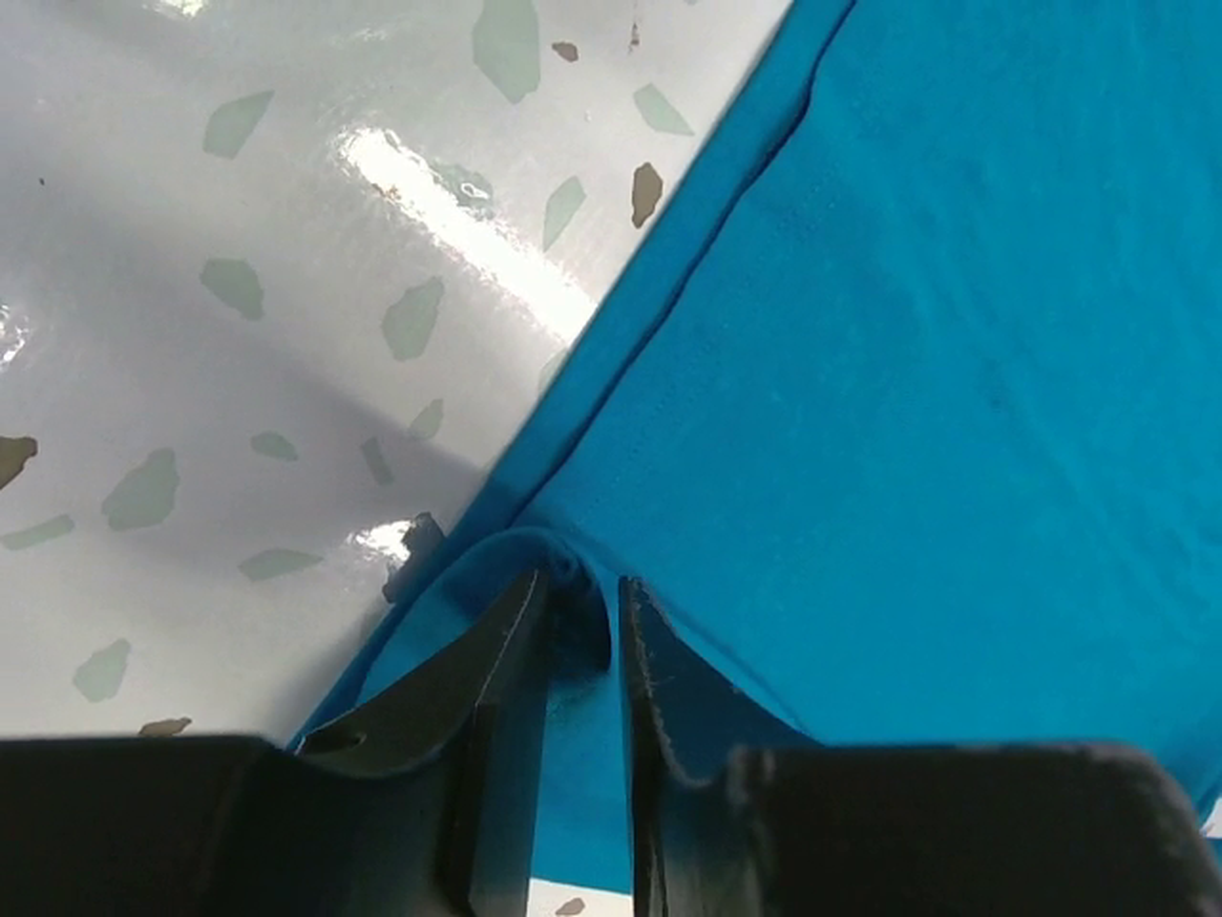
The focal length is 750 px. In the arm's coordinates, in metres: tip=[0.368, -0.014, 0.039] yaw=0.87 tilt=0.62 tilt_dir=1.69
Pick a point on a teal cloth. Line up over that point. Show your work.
Teal cloth: pixel (898, 438)
Going straight down, the gripper lands at: (542, 540)
Gap right in the picture ≈ 0.117 m
Gap up in the picture ≈ 0.003 m
Picture right, in the arm's axes = (cos(yaw), sin(yaw)) = (cos(0.87), sin(0.87)) = (0.645, 0.764)
Picture up, in the arm's axes = (-sin(yaw), cos(yaw)) = (-0.764, 0.645)
Move = gap right × picture right + gap up × picture up = 0.117 × (0.645, 0.764) + 0.003 × (-0.764, 0.645) = (0.073, 0.091) m
Target = tip + move = (0.368, -0.014) + (0.073, 0.091) = (0.441, 0.077) m
Distance to move = √(0.073² + 0.091²) = 0.117 m
Lined up already (within 0.02 m)? 0.117 ≥ 0.02, so no
